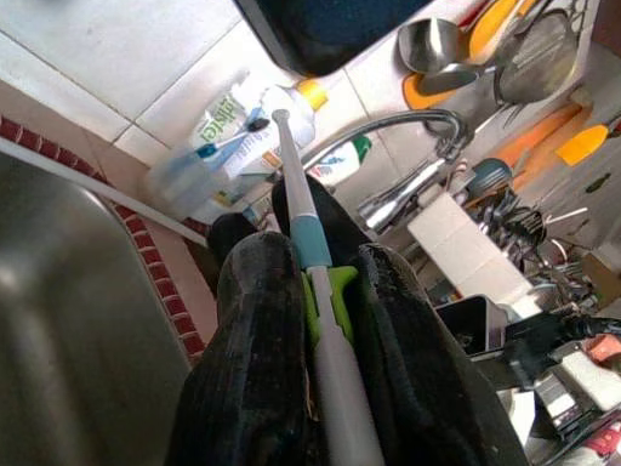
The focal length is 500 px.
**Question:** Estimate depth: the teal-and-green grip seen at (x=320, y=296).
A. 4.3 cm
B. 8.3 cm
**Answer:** B

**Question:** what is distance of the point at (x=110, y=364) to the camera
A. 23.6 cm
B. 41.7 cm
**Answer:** B

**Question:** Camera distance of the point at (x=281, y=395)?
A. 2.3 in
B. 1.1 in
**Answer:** A

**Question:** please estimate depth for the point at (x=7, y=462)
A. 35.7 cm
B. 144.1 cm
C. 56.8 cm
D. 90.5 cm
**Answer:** A

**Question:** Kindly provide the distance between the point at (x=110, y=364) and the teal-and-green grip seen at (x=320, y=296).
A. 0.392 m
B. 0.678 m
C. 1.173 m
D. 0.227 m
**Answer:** A

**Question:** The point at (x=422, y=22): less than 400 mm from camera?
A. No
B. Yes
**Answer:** A

